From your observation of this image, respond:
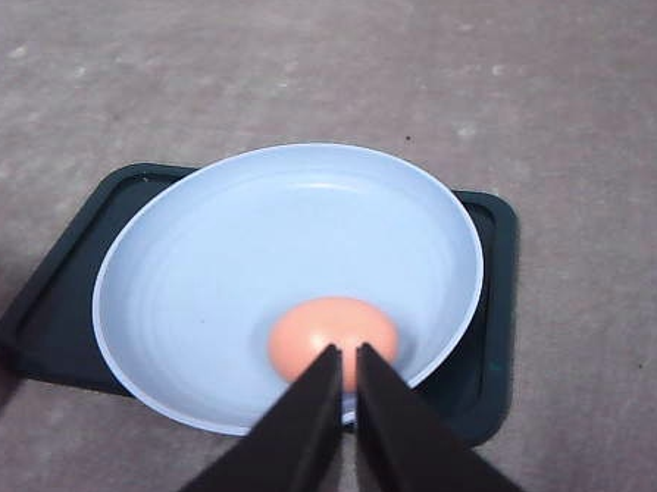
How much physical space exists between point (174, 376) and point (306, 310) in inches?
2.94

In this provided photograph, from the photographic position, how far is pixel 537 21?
560mm

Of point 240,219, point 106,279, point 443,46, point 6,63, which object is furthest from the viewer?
point 6,63

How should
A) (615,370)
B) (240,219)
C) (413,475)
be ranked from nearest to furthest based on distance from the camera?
(413,475) < (615,370) < (240,219)

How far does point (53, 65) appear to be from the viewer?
578 mm

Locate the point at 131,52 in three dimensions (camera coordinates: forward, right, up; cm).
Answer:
(58.3, -17.4, 17.1)

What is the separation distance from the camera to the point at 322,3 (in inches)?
24.29

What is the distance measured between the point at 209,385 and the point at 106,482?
0.194 ft

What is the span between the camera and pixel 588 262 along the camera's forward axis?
14.50 inches

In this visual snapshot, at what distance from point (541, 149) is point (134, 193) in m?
0.272

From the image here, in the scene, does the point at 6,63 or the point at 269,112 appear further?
the point at 6,63

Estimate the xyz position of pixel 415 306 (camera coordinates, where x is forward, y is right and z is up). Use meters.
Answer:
(0.346, 0.045, -0.031)

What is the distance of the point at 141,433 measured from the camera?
32.1 centimetres

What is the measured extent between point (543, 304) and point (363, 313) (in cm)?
10.8

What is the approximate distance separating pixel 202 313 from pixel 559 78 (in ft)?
1.058

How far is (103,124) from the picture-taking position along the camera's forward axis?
507 mm

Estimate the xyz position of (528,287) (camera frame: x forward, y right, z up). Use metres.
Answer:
(0.360, 0.108, -0.022)

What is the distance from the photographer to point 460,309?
319 millimetres

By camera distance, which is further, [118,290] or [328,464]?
[118,290]

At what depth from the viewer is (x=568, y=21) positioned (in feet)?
1.821

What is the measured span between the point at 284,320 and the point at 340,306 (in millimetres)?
27

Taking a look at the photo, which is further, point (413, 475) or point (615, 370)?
point (615, 370)

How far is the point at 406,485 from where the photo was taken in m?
0.077
